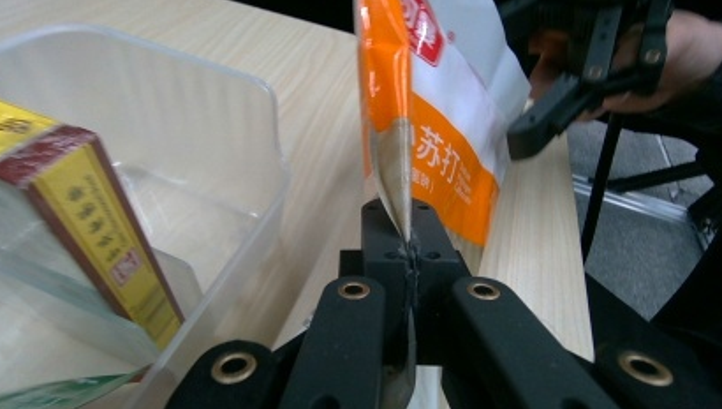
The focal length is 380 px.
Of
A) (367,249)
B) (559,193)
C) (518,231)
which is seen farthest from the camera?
(559,193)

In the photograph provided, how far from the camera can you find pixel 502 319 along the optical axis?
63 mm

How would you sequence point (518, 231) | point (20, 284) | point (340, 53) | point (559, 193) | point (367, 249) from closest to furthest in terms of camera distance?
point (367, 249) < point (20, 284) < point (518, 231) < point (559, 193) < point (340, 53)

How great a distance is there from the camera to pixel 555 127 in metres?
0.175

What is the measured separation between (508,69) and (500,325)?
151 mm

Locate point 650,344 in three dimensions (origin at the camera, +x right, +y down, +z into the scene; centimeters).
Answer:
(22.6, 10.9, 29.6)

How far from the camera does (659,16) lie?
170 mm

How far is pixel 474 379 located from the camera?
6.5 centimetres

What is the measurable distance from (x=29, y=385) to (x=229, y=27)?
36.1cm

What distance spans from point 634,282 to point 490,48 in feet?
3.797

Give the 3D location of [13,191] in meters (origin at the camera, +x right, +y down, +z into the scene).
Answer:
(-0.085, -0.003, 0.093)

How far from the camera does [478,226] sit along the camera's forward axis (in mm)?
180

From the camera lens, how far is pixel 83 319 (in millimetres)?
148

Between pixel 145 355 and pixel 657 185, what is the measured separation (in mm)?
1464

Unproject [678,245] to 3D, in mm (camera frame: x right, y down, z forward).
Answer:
(971, 127, 1158)

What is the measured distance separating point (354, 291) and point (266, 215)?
0.123m

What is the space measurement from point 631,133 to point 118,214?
1792mm

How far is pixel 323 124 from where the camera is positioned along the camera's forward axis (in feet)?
1.062

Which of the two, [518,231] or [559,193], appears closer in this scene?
[518,231]

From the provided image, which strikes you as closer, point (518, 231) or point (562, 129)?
point (562, 129)

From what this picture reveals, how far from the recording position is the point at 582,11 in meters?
0.197

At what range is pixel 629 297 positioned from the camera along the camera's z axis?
101.0 cm

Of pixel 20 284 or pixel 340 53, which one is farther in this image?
pixel 340 53
